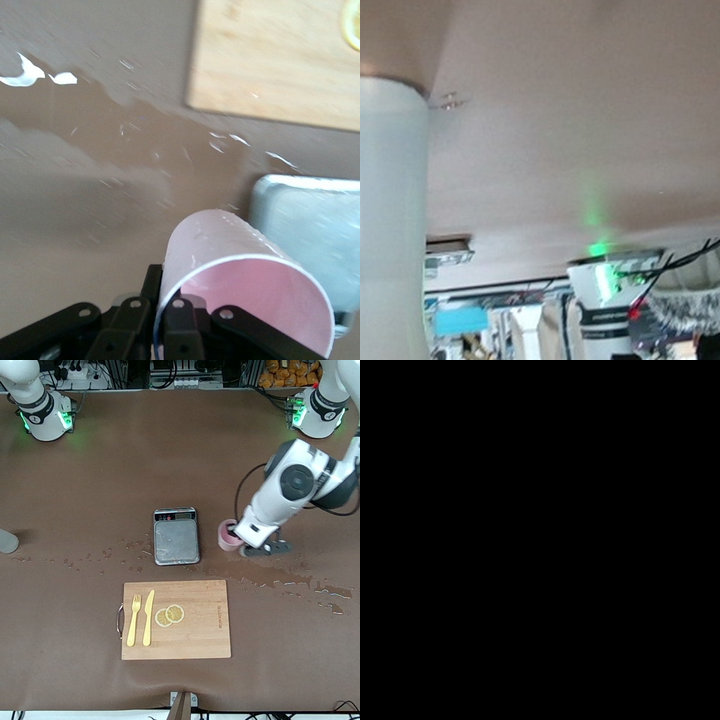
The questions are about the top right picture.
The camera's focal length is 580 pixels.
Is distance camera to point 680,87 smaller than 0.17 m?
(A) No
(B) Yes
(A) No
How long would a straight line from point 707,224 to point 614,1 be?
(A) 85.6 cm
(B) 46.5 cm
(A) 85.6 cm
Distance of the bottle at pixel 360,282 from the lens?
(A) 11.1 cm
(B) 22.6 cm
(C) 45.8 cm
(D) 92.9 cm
(B) 22.6 cm
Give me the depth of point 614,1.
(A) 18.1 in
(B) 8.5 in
(B) 8.5 in
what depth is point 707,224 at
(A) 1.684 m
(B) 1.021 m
(B) 1.021 m
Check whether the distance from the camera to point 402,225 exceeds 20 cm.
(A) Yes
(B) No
(A) Yes
